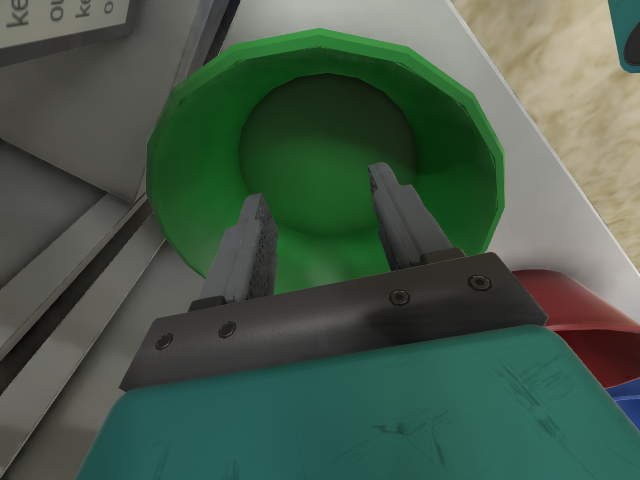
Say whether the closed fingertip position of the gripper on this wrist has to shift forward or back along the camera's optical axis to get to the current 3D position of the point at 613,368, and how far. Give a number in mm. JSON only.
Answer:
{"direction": "forward", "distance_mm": 216}

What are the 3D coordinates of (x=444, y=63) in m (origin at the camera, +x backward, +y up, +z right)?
(-0.202, 0.136, 0.096)

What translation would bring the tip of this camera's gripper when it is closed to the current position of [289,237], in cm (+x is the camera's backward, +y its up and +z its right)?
(-17.6, -2.0, -3.8)

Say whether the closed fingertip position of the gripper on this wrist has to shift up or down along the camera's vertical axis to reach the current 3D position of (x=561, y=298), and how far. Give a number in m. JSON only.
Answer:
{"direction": "down", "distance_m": 0.092}

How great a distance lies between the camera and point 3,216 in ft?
0.841

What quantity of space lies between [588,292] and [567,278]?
0.091 feet

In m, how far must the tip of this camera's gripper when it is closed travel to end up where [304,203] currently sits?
0.154

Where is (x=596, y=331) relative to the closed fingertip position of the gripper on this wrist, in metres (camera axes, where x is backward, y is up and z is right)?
(-0.229, -0.156, 0.403)

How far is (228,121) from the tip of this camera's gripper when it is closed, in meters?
0.119

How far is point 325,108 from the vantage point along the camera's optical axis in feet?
0.749

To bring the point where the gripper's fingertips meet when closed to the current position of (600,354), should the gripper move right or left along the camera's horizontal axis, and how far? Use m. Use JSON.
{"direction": "right", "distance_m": 0.409}

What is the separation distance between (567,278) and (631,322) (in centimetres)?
7.5

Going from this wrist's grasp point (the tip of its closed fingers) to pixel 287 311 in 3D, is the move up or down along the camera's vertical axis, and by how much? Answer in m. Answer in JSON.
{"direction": "down", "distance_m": 0.041}

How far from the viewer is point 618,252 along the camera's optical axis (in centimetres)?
32.7

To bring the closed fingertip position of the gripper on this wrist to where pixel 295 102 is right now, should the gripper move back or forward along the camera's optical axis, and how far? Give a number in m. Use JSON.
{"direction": "forward", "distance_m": 0.075}

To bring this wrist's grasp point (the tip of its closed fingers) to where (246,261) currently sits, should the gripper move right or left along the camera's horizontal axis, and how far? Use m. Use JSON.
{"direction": "left", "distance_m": 0.029}

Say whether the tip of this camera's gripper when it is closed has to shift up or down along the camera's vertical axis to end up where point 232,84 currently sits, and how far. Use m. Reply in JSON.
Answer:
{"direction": "up", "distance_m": 0.068}

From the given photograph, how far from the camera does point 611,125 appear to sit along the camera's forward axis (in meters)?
0.775

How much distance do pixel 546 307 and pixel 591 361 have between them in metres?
0.201

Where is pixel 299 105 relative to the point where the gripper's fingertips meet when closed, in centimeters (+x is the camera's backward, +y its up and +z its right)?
(-7.6, 9.4, -1.8)
